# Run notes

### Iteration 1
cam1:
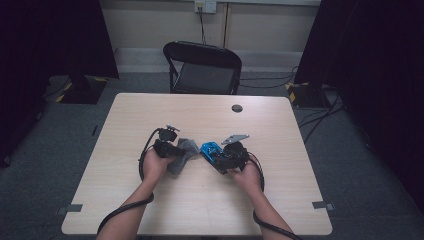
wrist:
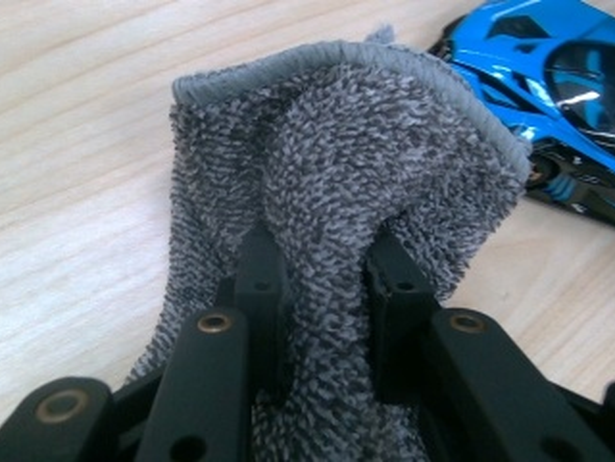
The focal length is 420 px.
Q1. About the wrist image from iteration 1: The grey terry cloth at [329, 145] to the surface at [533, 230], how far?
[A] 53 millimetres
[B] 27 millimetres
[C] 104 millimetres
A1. C


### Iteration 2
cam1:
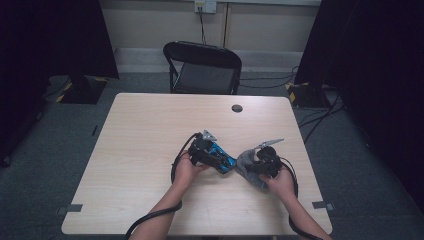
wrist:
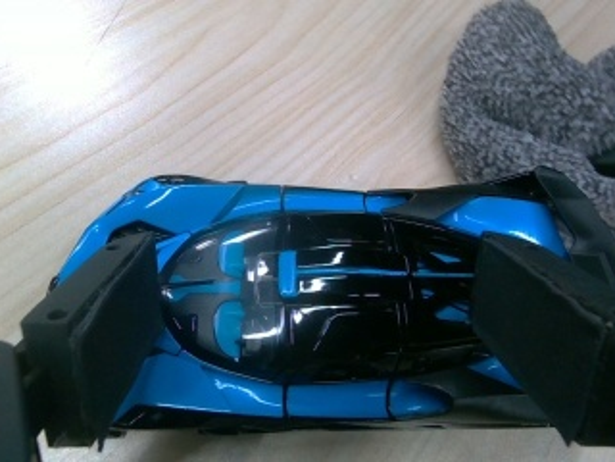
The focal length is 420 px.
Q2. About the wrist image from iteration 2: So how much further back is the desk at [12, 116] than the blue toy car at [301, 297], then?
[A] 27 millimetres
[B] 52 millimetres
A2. B

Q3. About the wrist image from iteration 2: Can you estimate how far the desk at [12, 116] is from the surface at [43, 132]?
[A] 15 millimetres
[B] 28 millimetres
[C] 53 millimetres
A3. A

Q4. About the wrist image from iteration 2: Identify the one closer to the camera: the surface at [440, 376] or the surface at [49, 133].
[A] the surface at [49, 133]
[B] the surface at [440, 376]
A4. B

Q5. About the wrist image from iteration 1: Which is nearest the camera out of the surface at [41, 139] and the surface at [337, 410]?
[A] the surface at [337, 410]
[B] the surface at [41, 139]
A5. A

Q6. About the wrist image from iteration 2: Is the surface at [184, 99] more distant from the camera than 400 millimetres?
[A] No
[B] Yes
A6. A

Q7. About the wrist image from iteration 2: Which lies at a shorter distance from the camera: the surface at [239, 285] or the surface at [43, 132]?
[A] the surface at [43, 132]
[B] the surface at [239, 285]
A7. B

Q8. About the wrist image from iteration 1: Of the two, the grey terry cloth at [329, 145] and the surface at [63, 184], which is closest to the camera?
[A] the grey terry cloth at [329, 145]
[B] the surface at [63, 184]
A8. A

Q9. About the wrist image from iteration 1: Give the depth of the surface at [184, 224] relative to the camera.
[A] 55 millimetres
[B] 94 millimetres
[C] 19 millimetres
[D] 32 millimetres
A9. B

